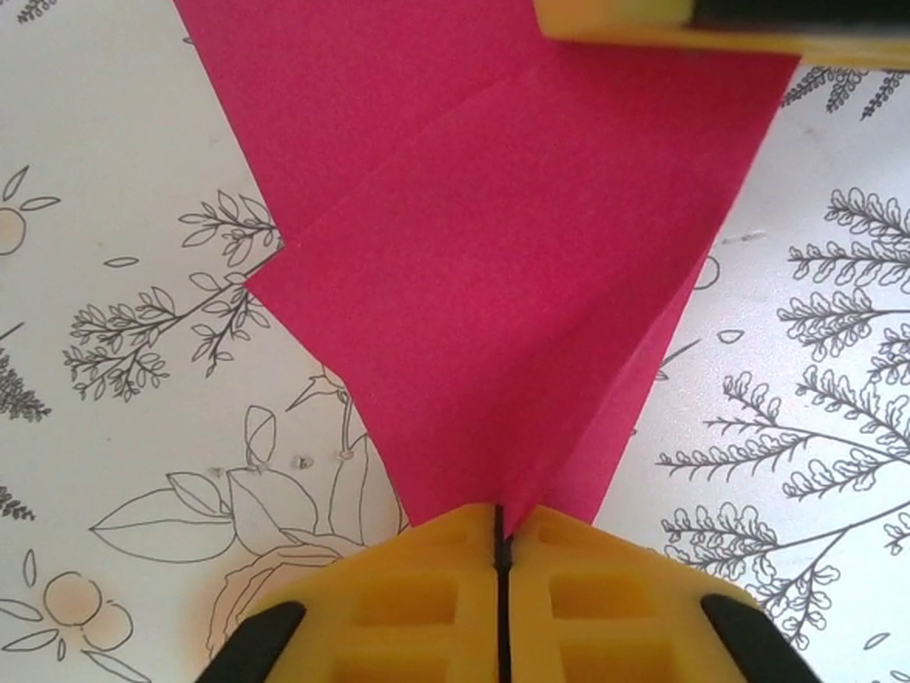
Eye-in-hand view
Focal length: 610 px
What's the range from the camera to the paper near (500, 233)? Round it.
10 cm.
Distance and direction, both horizontal and vertical, from the gripper's aim to the paper near (500, 233)? Round it.
Left: 0 cm and up: 4 cm.
